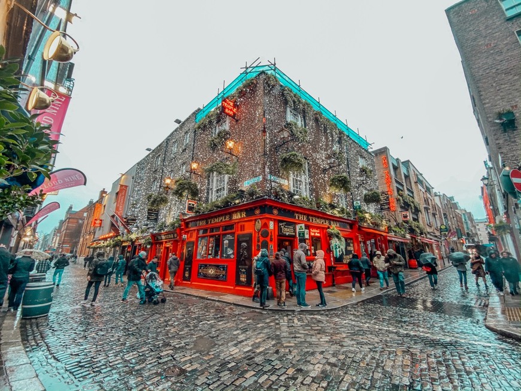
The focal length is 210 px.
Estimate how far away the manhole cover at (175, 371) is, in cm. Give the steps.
Edges: (164, 372), (184, 370)
True size ~ 33.5 cm
Size in the image = sqrt((184 - 164)**2 + (372 - 370)**2) = 20 px
Depth = focal length * true size / size in the image = 210 * 33.5 / 20 = 351.8 cm
